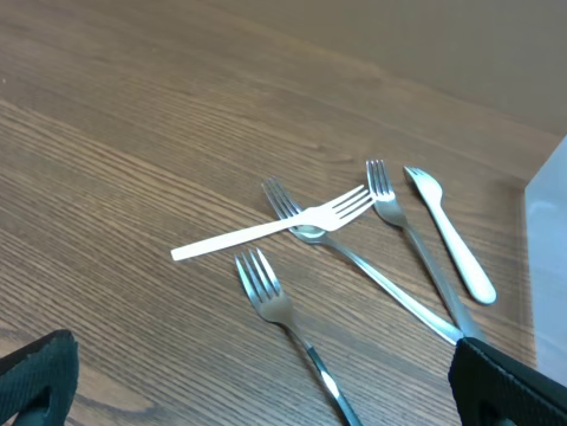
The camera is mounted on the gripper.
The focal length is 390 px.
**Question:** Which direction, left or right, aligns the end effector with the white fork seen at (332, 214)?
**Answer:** The answer is right.

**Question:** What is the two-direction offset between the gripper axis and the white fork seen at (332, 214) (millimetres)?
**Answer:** To line the gripper up with the white fork seen at (332, 214) in its own frame, it should move 56 mm right and 72 mm down.

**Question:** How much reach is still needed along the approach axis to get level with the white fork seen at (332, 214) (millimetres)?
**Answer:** Still 222 mm.

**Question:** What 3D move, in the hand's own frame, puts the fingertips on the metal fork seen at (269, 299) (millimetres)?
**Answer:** It's 2 mm right, 94 mm down and 136 mm forward in the gripper's frame.

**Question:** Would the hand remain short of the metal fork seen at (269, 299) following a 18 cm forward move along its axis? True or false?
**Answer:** False

